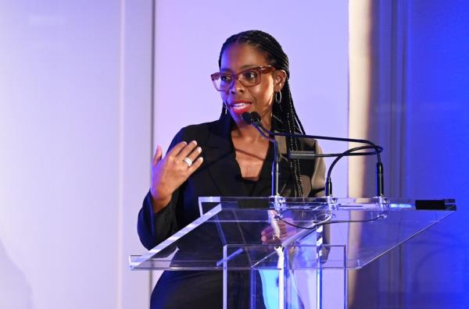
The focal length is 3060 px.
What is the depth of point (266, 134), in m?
7.207
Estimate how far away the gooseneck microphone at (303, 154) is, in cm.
724.2
